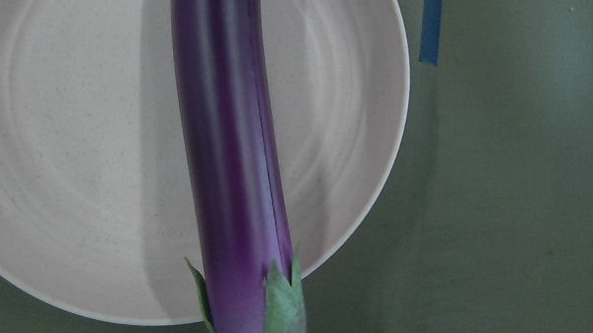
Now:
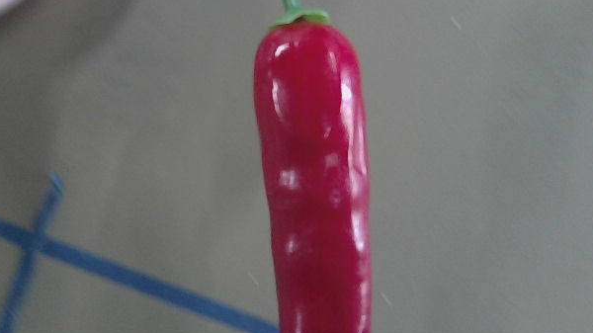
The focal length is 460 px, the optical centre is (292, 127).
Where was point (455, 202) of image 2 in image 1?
out of view
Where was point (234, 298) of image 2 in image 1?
out of view
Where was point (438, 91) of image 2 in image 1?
out of view
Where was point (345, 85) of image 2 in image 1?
out of view
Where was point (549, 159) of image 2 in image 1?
out of view
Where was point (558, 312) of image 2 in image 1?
out of view
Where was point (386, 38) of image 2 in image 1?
out of view
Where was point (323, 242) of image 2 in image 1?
out of view
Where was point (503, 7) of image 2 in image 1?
out of view
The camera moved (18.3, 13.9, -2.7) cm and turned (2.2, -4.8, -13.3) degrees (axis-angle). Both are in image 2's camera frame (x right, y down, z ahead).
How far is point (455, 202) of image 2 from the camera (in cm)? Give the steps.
In image 1: out of view, so can't triangulate
Depth by eye ≈ 26.0 cm
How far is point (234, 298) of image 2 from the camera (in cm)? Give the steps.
In image 1: out of view, so can't triangulate
Depth by eye ≈ 25.2 cm
